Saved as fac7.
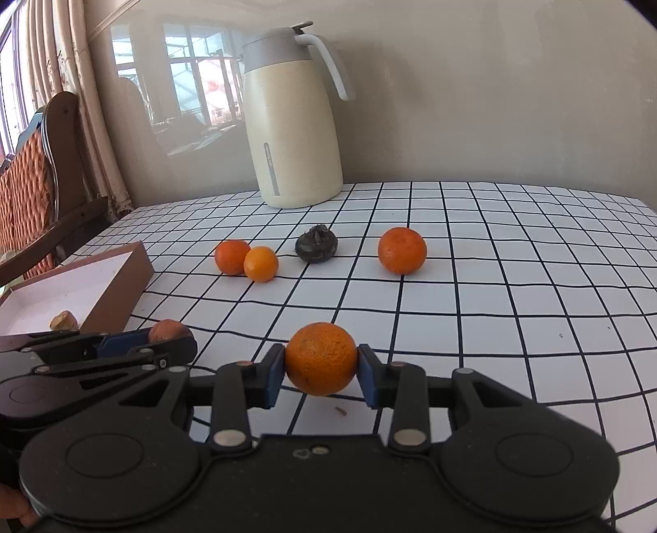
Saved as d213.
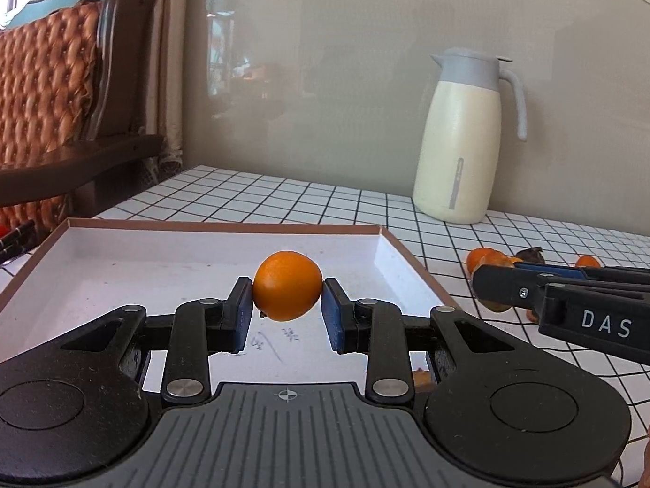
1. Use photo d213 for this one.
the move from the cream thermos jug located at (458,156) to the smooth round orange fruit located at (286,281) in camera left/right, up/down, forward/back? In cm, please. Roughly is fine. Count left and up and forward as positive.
26, -10, -34
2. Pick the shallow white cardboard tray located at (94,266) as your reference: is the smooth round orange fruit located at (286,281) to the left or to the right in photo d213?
right
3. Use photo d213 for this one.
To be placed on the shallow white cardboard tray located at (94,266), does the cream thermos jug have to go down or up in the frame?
down
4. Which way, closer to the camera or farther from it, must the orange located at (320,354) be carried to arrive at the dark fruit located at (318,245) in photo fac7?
farther
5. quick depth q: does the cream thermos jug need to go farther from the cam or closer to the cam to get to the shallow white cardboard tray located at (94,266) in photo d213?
closer
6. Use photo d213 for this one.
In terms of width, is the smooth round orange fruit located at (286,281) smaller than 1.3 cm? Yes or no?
No.
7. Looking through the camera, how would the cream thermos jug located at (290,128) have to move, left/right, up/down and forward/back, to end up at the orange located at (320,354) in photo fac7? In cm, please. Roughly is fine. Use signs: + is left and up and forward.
-4, -24, -26
